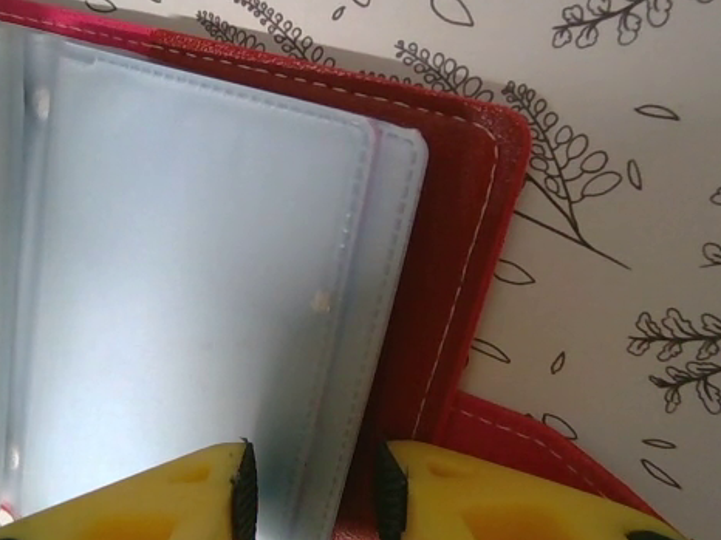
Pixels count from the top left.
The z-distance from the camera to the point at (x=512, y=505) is 2.9 inches.
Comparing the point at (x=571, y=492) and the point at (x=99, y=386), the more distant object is the point at (x=99, y=386).
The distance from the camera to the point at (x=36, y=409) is 4.3 inches.
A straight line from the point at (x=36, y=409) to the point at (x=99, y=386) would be 0.7 inches long.
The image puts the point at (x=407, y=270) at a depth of 3.4 inches.
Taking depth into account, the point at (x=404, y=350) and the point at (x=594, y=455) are 1.2 inches apart.
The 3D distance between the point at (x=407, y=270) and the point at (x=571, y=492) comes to 1.3 inches.
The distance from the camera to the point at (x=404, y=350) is 3.5 inches.
